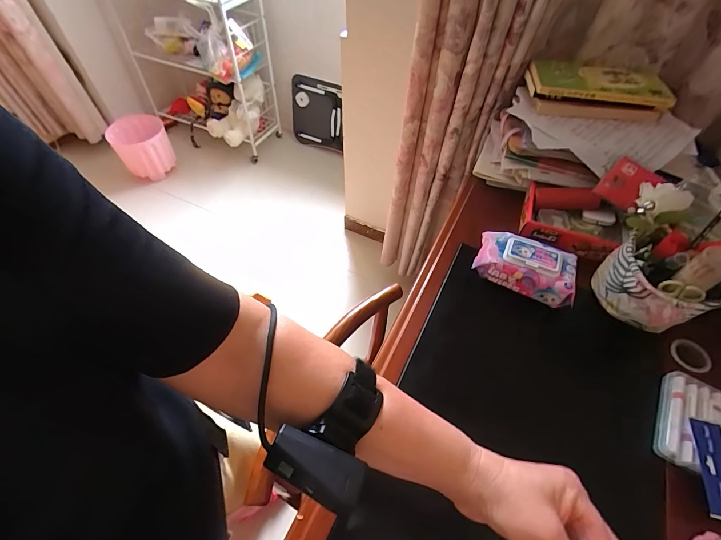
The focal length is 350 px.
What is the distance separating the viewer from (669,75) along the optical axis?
0.69 meters

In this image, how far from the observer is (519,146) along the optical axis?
713 millimetres

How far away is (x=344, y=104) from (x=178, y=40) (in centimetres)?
73.8

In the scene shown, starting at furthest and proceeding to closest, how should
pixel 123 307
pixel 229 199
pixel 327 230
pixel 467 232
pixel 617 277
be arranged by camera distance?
1. pixel 229 199
2. pixel 327 230
3. pixel 467 232
4. pixel 617 277
5. pixel 123 307

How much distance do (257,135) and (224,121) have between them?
7.97 inches

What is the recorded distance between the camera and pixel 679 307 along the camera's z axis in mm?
492

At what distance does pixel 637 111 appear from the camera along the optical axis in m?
0.63

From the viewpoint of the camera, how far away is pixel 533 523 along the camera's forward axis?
0.25m

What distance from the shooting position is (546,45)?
28.05 inches

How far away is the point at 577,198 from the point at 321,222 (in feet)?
4.04

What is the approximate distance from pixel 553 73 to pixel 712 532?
0.74 meters

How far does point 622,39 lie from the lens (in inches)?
26.58

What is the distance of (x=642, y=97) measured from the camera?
61.8 cm

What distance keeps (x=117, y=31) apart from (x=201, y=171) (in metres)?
0.66

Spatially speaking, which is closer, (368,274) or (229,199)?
(368,274)

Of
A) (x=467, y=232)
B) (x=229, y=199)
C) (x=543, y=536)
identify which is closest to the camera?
(x=543, y=536)

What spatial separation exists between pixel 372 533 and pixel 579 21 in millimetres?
1057

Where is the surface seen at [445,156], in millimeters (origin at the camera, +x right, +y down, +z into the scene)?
(229, -306, 943)

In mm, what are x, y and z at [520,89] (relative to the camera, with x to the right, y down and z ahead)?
(344, -388, 755)

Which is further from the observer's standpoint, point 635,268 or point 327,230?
point 327,230

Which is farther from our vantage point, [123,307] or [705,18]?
[705,18]

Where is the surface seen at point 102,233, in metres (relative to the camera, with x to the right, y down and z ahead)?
(-0.144, -0.020, 0.196)

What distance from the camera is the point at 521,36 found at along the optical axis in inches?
26.30
